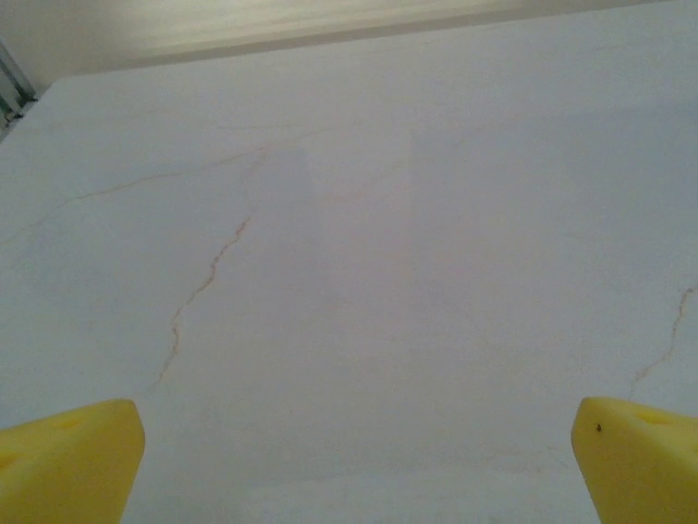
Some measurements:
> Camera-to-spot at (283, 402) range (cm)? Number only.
16.6
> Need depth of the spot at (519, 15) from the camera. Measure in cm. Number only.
39.0
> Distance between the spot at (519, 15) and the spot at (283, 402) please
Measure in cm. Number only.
40.1
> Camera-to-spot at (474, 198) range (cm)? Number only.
23.0
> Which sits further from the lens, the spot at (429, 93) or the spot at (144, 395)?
spot at (429, 93)
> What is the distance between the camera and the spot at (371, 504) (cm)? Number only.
14.0
